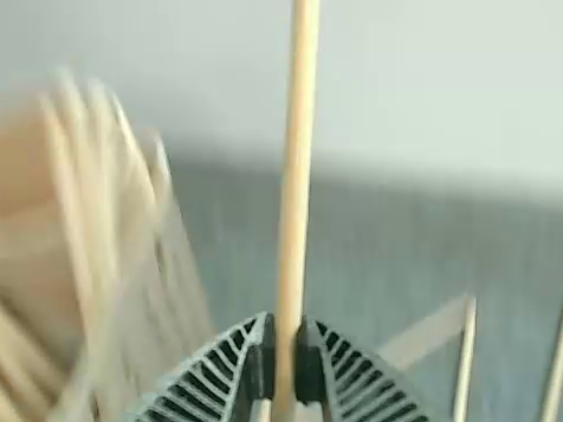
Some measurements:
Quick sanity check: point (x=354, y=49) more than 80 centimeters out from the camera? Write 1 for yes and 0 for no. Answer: 0
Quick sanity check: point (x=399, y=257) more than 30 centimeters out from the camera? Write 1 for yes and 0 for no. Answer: 1
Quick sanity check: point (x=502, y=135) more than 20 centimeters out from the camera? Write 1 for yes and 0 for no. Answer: 1
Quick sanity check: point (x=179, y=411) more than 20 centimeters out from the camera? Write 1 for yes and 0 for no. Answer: 0
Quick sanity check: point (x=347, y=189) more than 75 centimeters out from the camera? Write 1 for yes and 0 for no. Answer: 0
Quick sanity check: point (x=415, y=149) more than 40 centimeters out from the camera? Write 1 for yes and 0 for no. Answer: 1
